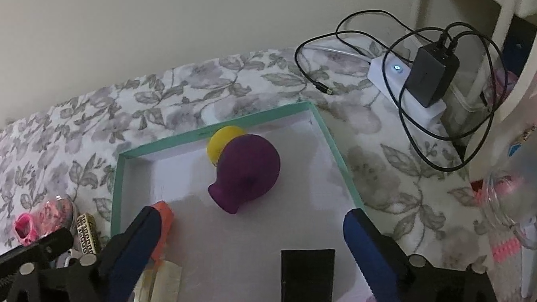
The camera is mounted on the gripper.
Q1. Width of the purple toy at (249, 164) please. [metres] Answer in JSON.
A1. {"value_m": 0.069}

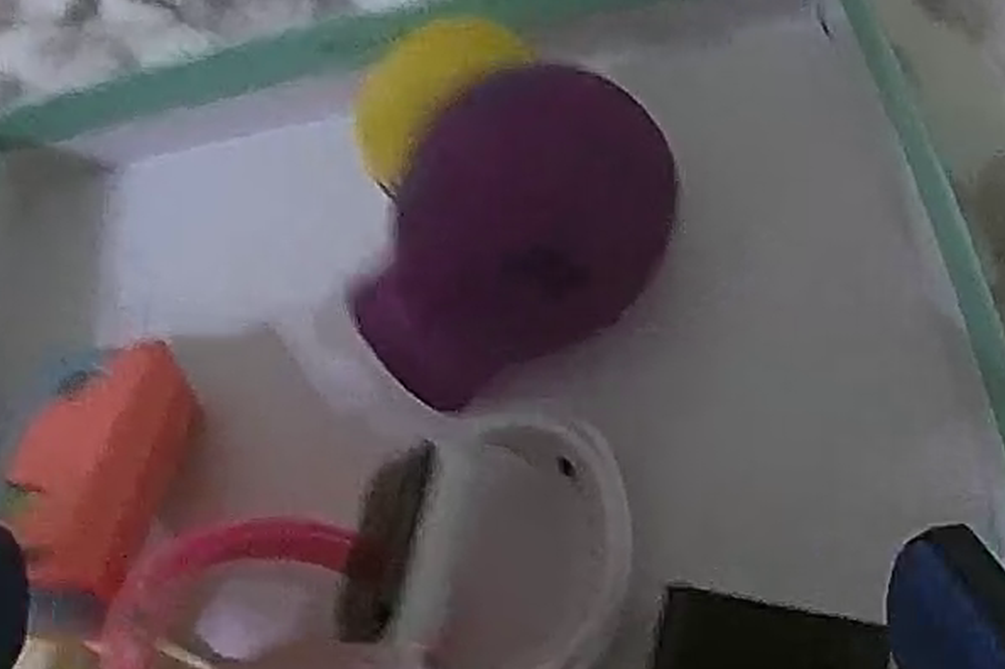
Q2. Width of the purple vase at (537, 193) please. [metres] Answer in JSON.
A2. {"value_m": 0.069}

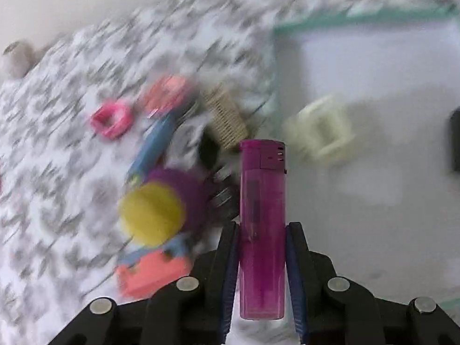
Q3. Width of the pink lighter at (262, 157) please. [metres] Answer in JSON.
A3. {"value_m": 0.018}

